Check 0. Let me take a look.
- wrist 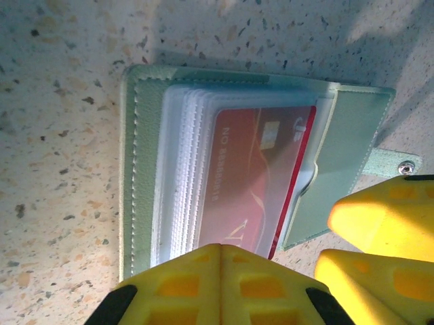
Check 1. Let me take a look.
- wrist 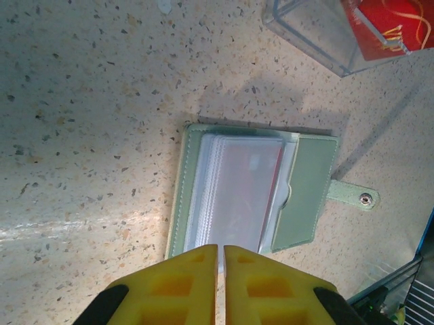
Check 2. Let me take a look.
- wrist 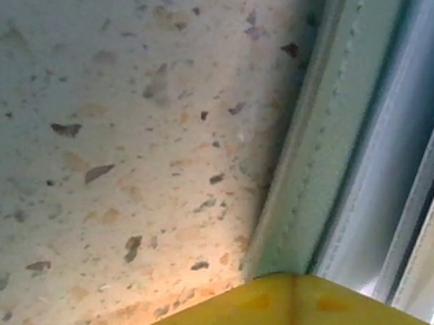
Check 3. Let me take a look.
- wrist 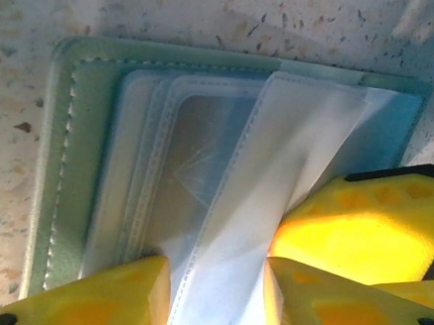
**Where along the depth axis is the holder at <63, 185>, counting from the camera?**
~3.0 inches

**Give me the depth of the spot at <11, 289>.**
~3.2 inches

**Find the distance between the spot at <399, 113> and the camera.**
~6.1 inches

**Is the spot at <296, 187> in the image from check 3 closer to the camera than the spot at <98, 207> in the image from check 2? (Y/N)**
N

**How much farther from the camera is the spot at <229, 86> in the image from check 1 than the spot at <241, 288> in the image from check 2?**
2.9 inches

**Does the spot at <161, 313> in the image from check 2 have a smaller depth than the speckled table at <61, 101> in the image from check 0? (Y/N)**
N

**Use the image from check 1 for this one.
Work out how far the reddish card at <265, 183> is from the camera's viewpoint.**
~7.2 inches

